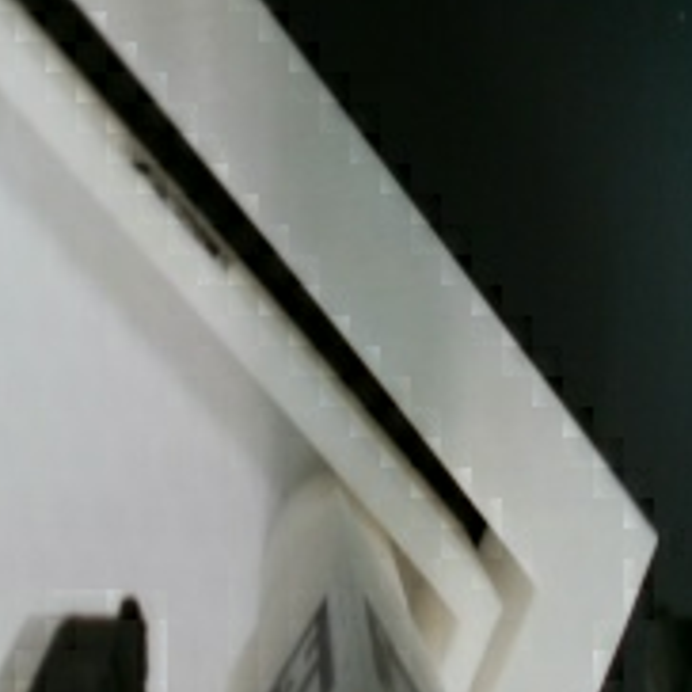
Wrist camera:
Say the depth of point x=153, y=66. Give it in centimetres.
The camera is 11.0 centimetres from point x=153, y=66.
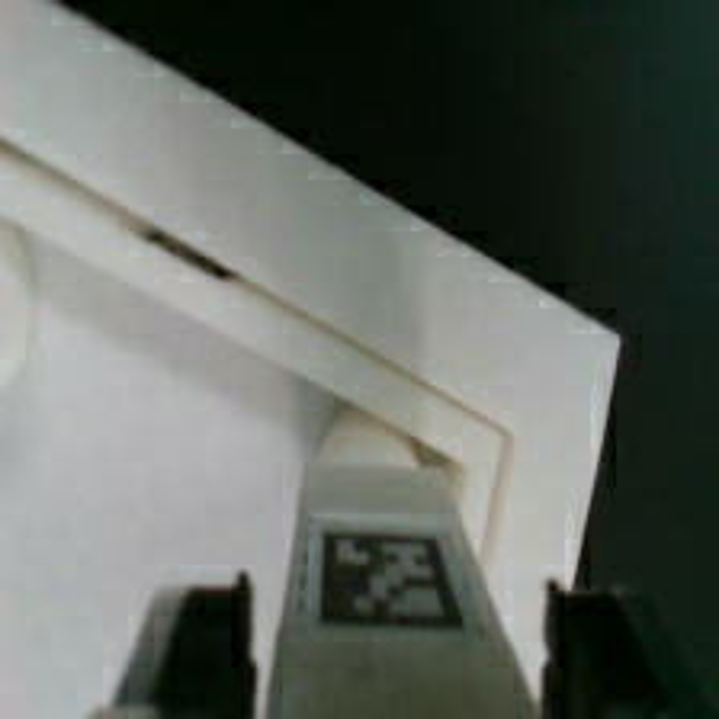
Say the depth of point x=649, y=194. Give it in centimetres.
The camera is 14.4 centimetres from point x=649, y=194.
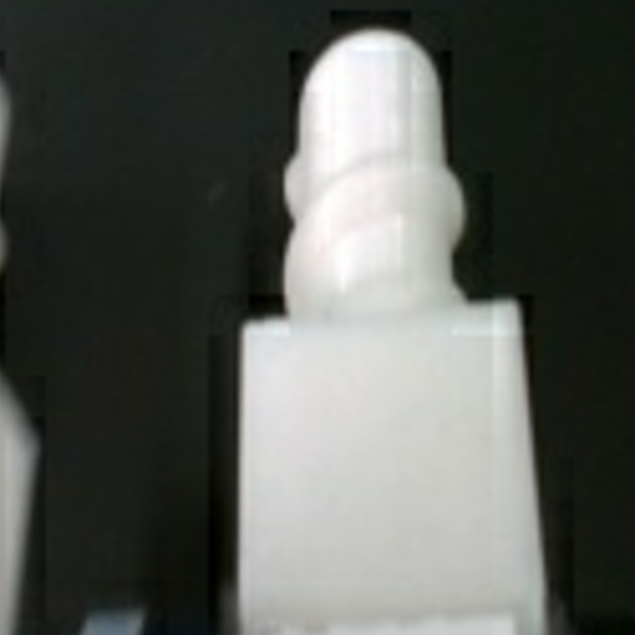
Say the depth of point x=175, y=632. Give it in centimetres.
The camera is 8.2 centimetres from point x=175, y=632.
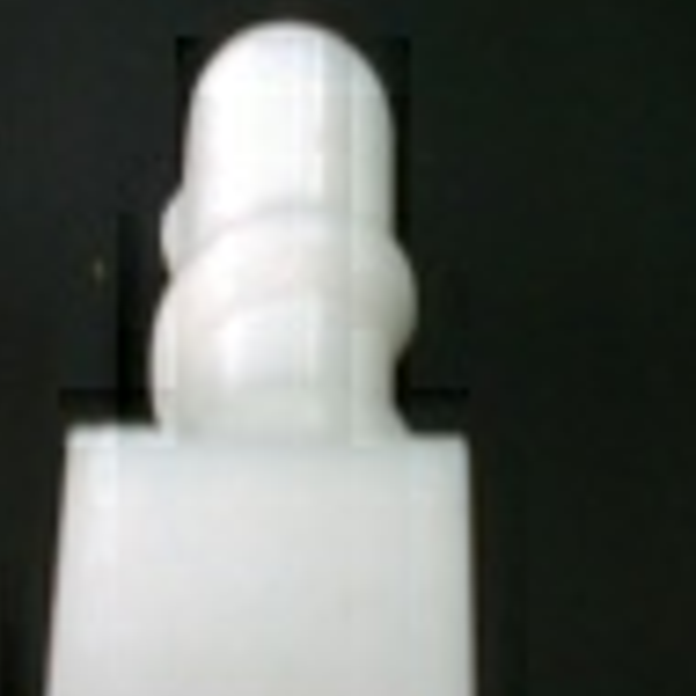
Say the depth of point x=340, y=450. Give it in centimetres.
The camera is 8.5 centimetres from point x=340, y=450.
